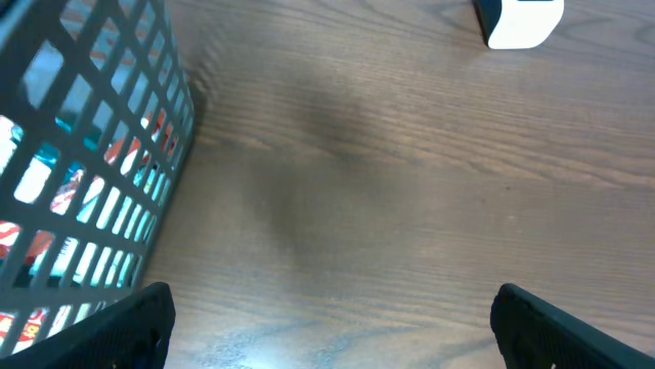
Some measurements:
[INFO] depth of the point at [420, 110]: 42.0 cm
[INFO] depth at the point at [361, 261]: 35.6 cm
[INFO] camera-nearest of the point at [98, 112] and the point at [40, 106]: the point at [40, 106]
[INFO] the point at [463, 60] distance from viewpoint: 44.9 cm
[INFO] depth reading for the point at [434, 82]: 43.4 cm
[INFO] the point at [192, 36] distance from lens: 42.1 cm
